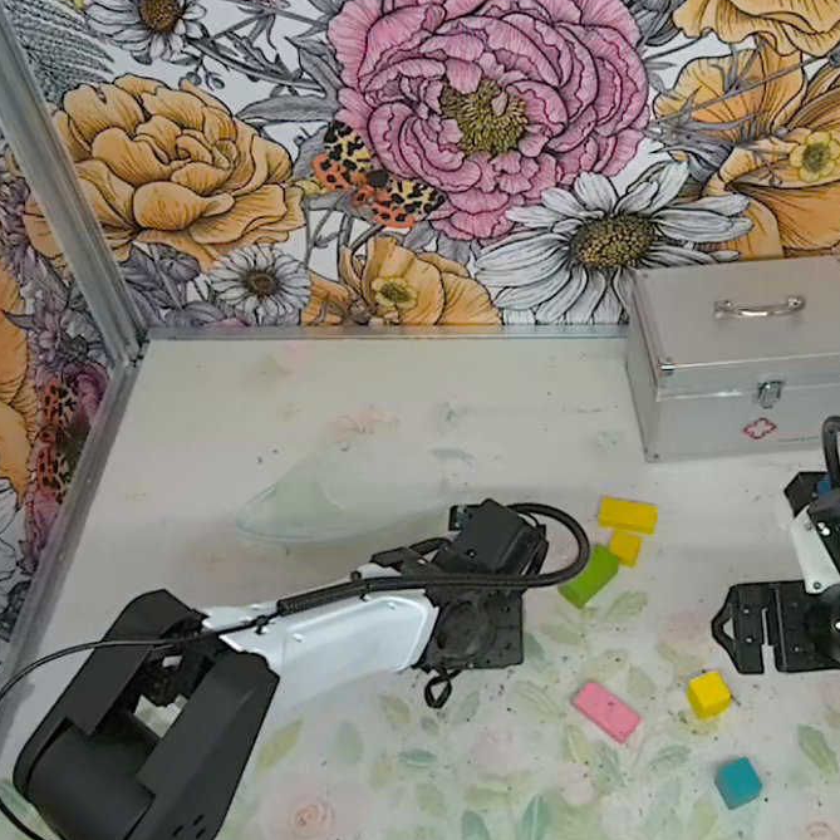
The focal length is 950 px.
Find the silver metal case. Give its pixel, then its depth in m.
(751, 357), 1.017 m
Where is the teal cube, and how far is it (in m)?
(738, 781), 0.863 m
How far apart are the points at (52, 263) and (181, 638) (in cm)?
75.0
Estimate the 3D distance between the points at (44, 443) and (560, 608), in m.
0.615
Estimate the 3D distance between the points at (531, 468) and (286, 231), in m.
0.419
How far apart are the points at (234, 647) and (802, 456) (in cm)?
77.5
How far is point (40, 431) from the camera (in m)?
1.081
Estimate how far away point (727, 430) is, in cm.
107.4
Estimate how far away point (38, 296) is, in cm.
107.3
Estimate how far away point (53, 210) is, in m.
1.083
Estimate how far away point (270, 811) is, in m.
0.859
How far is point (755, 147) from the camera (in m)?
1.073
